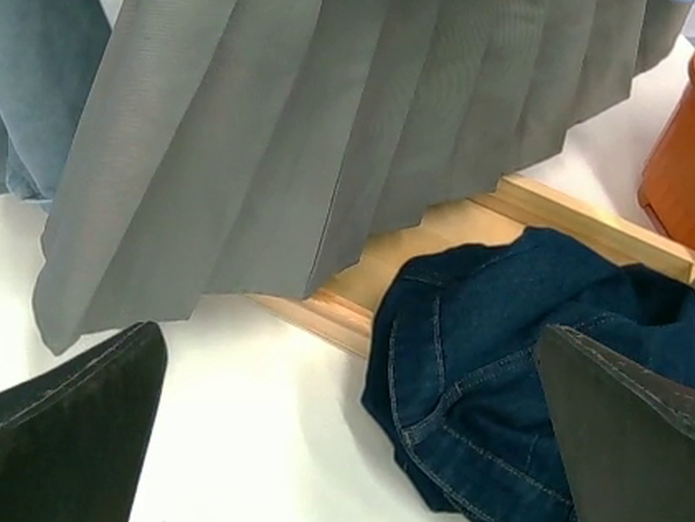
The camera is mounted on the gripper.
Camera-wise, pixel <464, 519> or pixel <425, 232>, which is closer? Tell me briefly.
pixel <464, 519>
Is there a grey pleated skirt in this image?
yes
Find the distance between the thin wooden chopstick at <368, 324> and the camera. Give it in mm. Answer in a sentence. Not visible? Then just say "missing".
missing
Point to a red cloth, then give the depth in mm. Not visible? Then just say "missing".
missing
